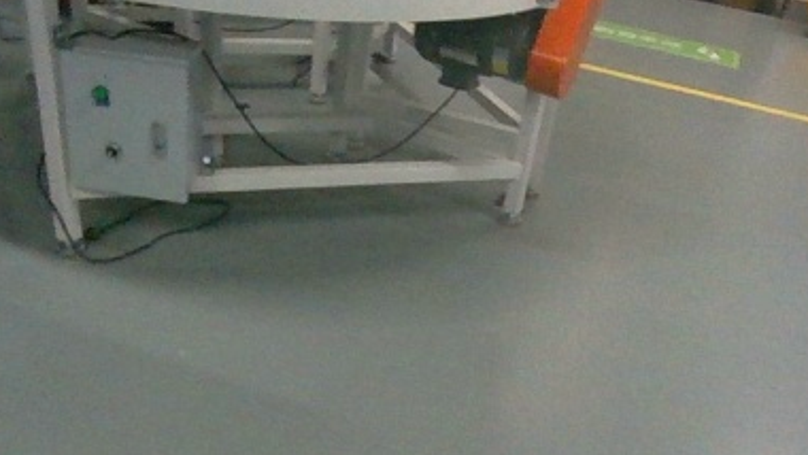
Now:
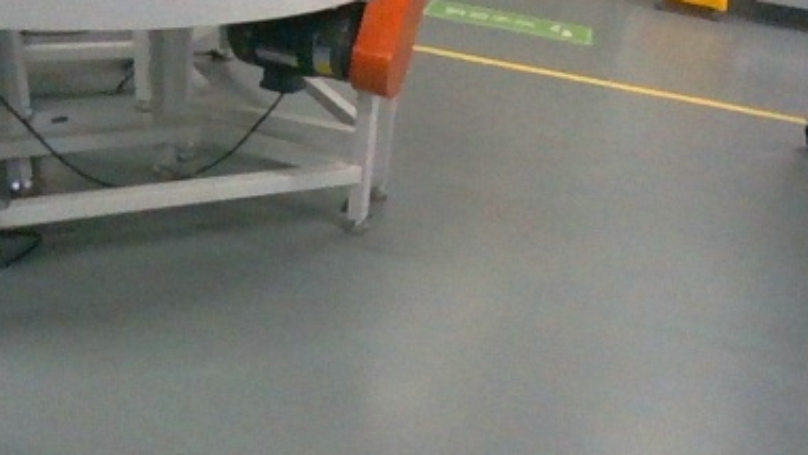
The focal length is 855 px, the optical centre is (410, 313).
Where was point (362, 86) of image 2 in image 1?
[535, 86]
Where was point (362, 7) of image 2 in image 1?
[542, 14]
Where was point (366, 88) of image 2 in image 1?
[539, 88]
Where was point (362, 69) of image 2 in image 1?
[538, 70]
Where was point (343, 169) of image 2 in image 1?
[505, 164]
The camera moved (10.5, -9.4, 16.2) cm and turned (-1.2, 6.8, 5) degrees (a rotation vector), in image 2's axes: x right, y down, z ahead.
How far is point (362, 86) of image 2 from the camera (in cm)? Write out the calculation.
Match in image 1: (535, 86)
Lens distortion: small
Without the rotation = (535, 86) rotated by (1.2, -6.8, -5) degrees = (412, 63)
Parallax in x = 412 - 362 = 50 px
Pixels from centre = 412 - 410 = 2 px
Depth = (focal length * move right - pixels from centre * move ahead) / parallax = (855 * 10.5 - 2 * 16.2) / 50 = (8977.5 - 32.4) / 50 = 8945.1 / 50 = 178.9 cm
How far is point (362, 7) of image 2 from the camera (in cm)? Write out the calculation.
Match in image 1: (542, 14)
Lens distortion: small
Without the rotation = (542, 14) rotated by (1.2, -6.8, -5) degrees = (413, -9)
Parallax in x = 413 - 362 = 51 px
Pixels from centre = 413 - 410 = 3 px
Depth = (focal length * move right - pixels from centre * move ahead) / parallax = (855 * 10.5 - 3 * 16.2) / 51 = (8977.5 - 48.6) / 51 = 8928.9 / 51 = 175.1 cm
